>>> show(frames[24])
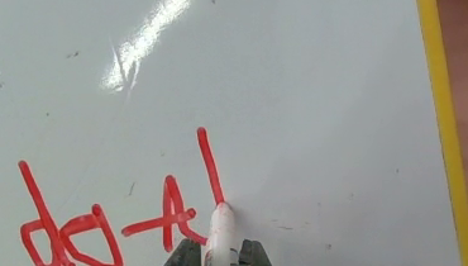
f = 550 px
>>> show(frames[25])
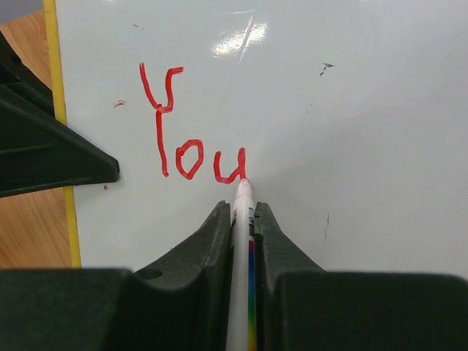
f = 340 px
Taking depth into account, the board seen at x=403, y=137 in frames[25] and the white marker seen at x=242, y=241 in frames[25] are 4 inches apart.
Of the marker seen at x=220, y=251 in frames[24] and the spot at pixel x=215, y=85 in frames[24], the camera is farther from the spot at pixel x=215, y=85 in frames[24].
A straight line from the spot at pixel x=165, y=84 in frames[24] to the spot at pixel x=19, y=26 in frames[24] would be 2 inches long.
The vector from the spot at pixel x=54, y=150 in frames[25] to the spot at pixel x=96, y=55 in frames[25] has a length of 2 inches.
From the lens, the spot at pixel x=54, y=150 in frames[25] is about 7 inches away.
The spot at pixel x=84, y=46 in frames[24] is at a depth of 7 inches.
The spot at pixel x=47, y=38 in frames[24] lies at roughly 7 inches from the camera.
